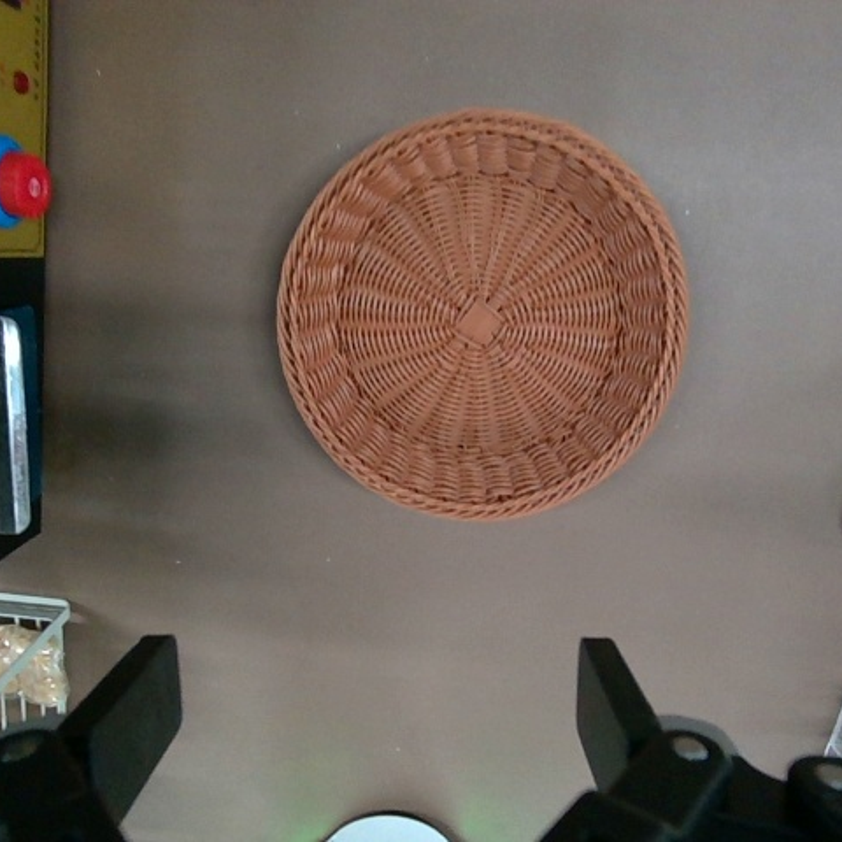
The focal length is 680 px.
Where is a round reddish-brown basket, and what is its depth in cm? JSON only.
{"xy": [483, 297], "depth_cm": 52.3}
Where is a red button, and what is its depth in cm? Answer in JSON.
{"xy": [21, 183], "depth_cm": 44.0}
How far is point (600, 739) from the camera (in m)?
0.127
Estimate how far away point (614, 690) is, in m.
0.123
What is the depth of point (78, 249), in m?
0.534
